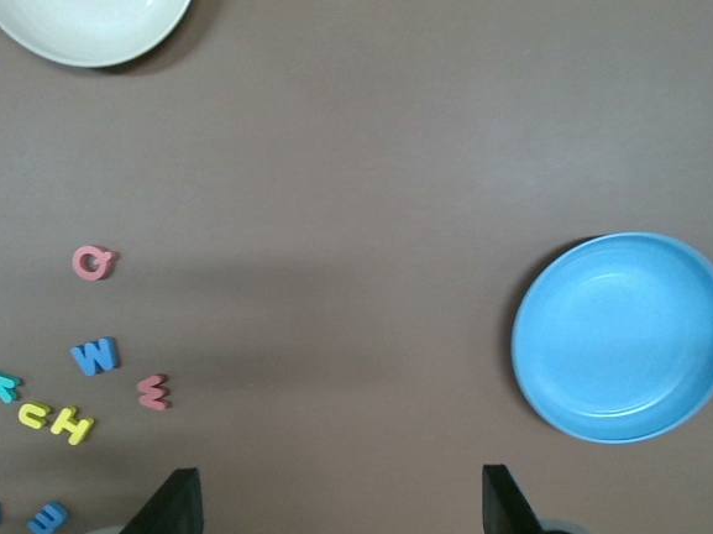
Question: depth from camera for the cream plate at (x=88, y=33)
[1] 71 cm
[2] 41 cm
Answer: 2

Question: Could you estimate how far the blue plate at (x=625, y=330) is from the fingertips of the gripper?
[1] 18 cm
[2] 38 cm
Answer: 2

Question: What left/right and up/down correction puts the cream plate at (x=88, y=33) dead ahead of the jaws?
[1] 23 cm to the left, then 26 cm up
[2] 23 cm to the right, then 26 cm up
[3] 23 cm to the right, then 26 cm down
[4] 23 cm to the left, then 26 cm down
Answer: 1

